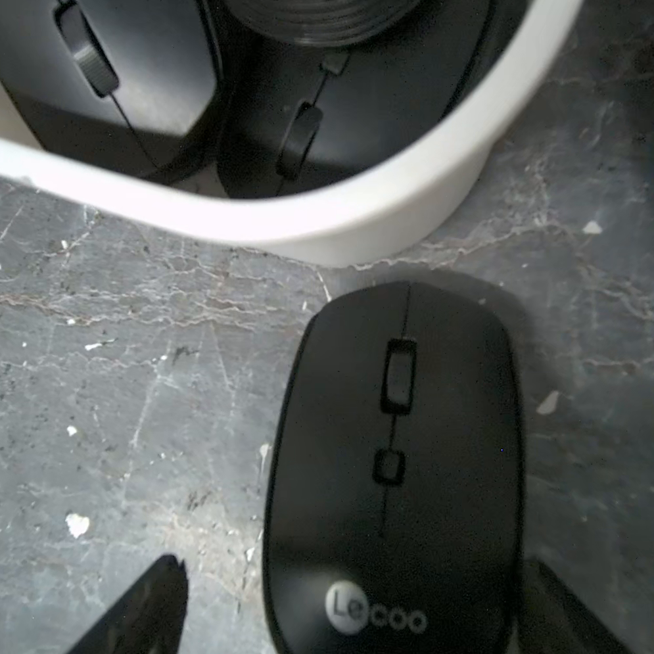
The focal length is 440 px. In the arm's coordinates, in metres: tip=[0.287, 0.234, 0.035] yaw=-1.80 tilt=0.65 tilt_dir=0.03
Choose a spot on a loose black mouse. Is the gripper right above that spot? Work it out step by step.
Loose black mouse: at (396, 478)
Spot straight below the gripper: (357, 578)
Gap right in the picture ≈ 0.009 m
Gap up in the picture ≈ 0.020 m
Picture right, in the arm's axes = (cos(yaw), sin(yaw)) = (cos(-1.80), sin(-1.80)) = (-0.227, -0.974)
Picture up, in the arm's axes = (-sin(yaw), cos(yaw)) = (0.974, -0.227)
Move = gap right × picture right + gap up × picture up = 0.009 × (-0.227, -0.974) + 0.020 × (0.974, -0.227) = (0.017, -0.013) m
Target = tip + move = (0.287, 0.234) + (0.017, -0.013) = (0.304, 0.221) m
Distance to move = √(0.017² + (-0.013)²) = 0.021 m
Lined up (within 0.02 m)? 0.021 ≥ 0.02, so no
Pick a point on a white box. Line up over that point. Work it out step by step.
White box: at (225, 225)
Spot straight below the gripper: (357, 578)
Gap right in the picture ≈ -0.012 m
Gap up in the picture ≈ 0.059 m
Picture right, in the arm's axes = (cos(yaw), sin(yaw)) = (cos(-1.80), sin(-1.80)) = (-0.227, -0.974)
Picture up, in the arm's axes = (-sin(yaw), cos(yaw)) = (0.974, -0.227)
Move = gap right × picture right + gap up × picture up = -0.012 × (-0.227, -0.974) + 0.059 × (0.974, -0.227) = (0.060, -0.002) m
Target = tip + move = (0.287, 0.234) + (0.060, -0.002) = (0.347, 0.232) m
Distance to move = √(0.060² + (-0.002)²) = 0.060 m
Lined up to begin with (within 0.02 m)? 0.060 ≥ 0.02, so no
